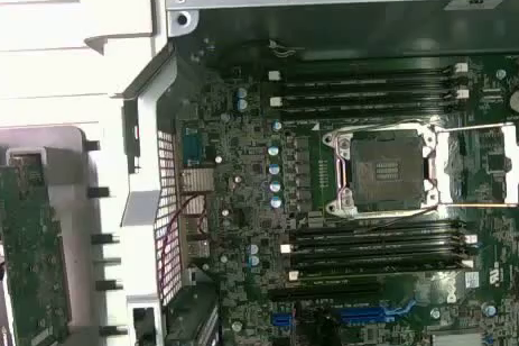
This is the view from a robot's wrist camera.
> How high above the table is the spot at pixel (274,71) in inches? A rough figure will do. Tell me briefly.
Its height is 1 inch.
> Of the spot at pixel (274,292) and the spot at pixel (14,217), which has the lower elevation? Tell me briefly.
The spot at pixel (274,292) is lower.
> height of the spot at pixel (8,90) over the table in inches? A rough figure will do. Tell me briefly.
It's 0 inches up.
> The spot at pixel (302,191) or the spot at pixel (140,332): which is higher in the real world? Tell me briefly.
It's the spot at pixel (140,332).
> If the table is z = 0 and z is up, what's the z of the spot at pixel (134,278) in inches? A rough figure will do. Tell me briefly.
Its height is 7 inches.
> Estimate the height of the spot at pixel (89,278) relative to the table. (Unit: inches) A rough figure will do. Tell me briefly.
It's 0 inches up.
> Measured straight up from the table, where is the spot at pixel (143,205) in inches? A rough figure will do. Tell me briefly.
Its height is 6 inches.
